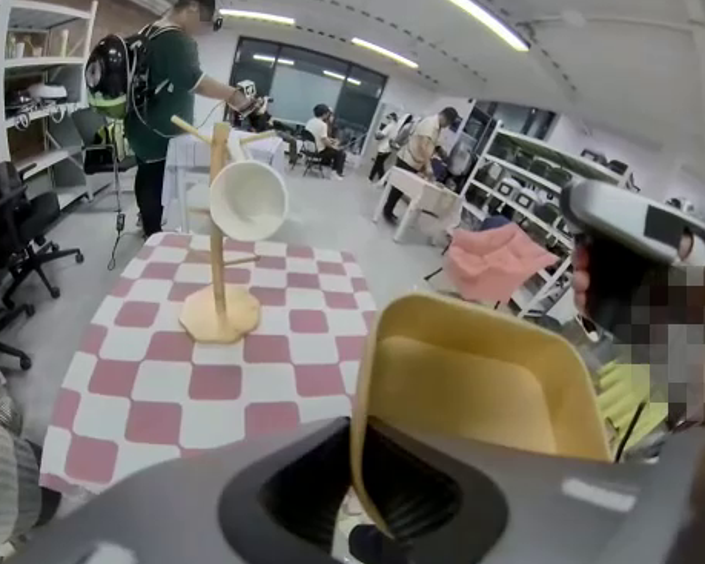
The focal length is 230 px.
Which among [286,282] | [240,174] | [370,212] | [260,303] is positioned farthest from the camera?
[370,212]

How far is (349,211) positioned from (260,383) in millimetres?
3099

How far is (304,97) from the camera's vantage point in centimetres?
469.1

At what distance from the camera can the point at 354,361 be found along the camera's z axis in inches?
17.05

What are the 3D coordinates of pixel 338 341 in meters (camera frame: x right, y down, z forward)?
(-0.028, 0.123, 0.462)

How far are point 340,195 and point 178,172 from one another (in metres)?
2.757

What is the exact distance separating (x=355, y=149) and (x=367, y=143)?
348mm

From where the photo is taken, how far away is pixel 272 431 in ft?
0.933

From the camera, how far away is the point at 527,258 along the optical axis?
1719 millimetres

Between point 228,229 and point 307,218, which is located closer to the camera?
point 228,229

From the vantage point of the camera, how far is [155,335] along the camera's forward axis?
0.331 metres

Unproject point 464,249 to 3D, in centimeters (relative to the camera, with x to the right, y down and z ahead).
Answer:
(99.1, -30.0, 195.0)

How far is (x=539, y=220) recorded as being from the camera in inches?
85.61

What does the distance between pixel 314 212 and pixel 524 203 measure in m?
2.578

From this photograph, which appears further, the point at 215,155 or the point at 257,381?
the point at 257,381

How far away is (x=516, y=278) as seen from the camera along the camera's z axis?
1.624m

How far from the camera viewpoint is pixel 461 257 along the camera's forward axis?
1850 millimetres

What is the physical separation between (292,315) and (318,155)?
416.0 centimetres

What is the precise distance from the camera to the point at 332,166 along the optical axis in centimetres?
440.8

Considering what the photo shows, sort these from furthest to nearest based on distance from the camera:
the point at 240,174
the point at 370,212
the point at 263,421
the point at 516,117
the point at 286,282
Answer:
the point at 516,117
the point at 370,212
the point at 286,282
the point at 263,421
the point at 240,174

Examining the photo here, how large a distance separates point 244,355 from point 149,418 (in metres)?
0.182

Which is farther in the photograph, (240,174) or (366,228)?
(366,228)

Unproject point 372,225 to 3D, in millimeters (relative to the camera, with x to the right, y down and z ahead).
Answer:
(263, -756, 3045)
